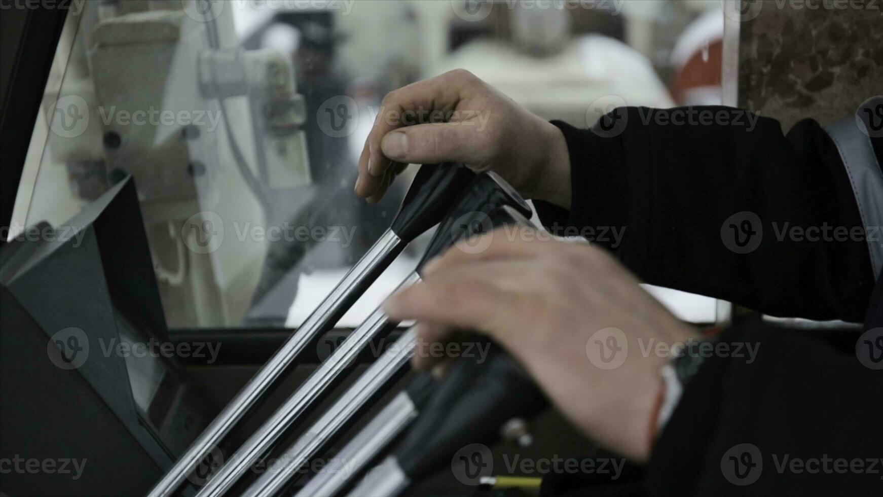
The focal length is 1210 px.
Out of point (86,400) and the lever handle located at (478,214), closest to the camera is the lever handle located at (478,214).
The range from the camera to the black rubber lever grip located at (467,412) is 0.714 meters.
Point (453,401) lies at roughly 0.720 meters from the camera.
